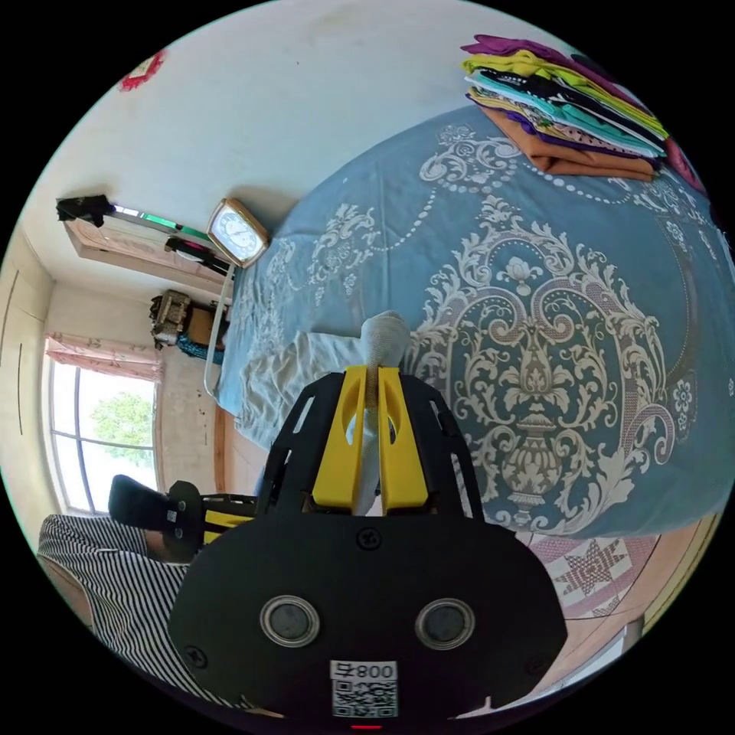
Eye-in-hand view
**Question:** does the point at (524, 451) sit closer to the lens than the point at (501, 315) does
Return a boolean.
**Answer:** true

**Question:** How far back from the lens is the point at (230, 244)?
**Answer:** 130.8 cm

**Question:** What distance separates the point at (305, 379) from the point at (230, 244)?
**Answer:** 153.0 cm

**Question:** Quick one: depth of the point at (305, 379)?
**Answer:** 64.4 cm

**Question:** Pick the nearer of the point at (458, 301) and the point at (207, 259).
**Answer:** the point at (458, 301)

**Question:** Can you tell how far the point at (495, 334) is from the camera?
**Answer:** 35.0 cm

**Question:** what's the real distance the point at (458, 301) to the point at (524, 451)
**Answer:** 30.9 cm

